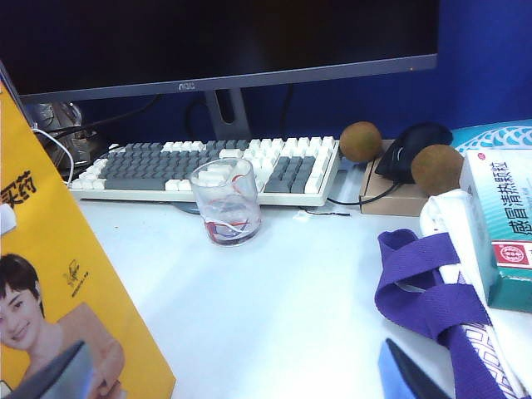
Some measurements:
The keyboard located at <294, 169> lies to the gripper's right.
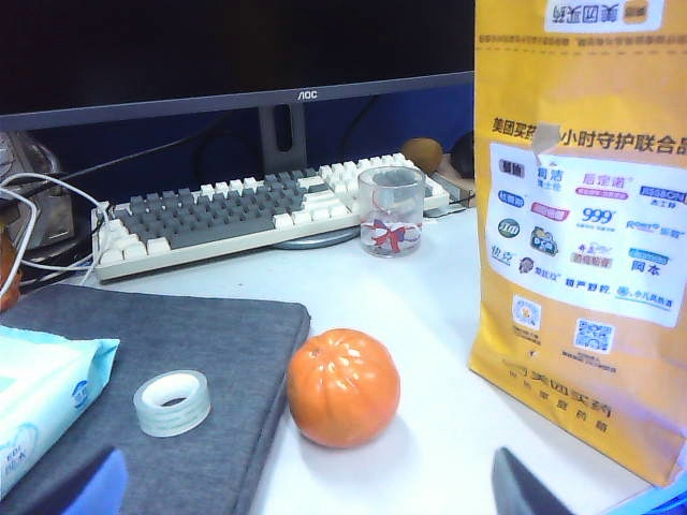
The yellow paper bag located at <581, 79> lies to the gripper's right.
